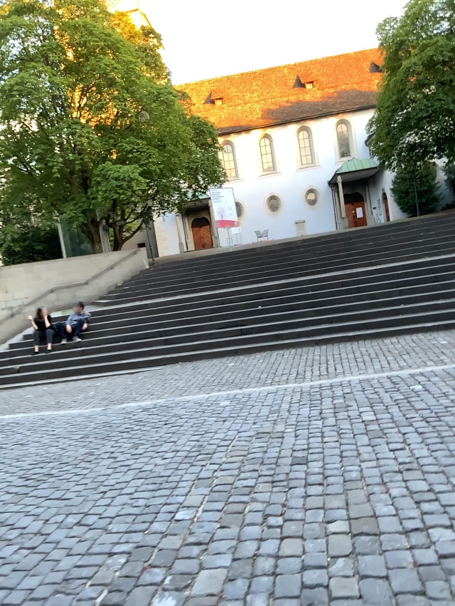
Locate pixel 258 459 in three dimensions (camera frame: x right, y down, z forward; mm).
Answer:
(249, 1274, 3963)

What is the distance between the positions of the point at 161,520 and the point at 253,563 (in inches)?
32.7

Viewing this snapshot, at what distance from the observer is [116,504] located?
137 inches

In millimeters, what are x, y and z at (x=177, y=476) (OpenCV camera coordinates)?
(-371, 1368, 3863)

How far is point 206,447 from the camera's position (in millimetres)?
4469

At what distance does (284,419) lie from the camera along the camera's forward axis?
5.00 meters

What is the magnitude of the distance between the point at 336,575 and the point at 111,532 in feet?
4.72

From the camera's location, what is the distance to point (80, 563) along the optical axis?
109 inches

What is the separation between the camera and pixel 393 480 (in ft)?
10.4

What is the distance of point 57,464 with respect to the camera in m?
4.69

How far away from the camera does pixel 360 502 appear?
2959 mm

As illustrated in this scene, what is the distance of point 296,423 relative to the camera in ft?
15.7

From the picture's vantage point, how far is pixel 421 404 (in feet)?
15.6

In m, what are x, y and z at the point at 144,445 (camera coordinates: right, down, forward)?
(-0.78, 1.42, 4.83)
